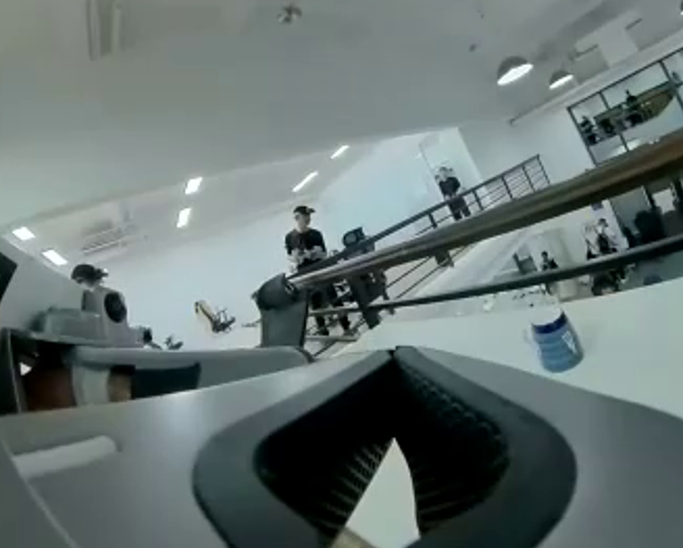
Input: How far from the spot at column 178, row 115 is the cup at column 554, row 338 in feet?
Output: The distance is about 9.9 ft.
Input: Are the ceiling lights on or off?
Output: The ceiling lights are on.
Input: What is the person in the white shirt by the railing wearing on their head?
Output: The person standing by the railing is wearing a dark cap, but their shirt is black, not white.
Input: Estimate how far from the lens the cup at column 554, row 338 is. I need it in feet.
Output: I'd say 1.5 ft.
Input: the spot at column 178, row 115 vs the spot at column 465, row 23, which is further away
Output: Probably the spot at column 465, row 23.
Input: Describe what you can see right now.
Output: Your dark gripper fingers are over a pale surface with a blue cup on it, and beyond that is a bright white room with metal railings, ceiling lights and a few people in dark clothes.
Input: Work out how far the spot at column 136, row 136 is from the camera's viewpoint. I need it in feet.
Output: It's 7.5 ft away.
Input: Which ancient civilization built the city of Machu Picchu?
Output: Machu Picchu was built by the Inca civilization.
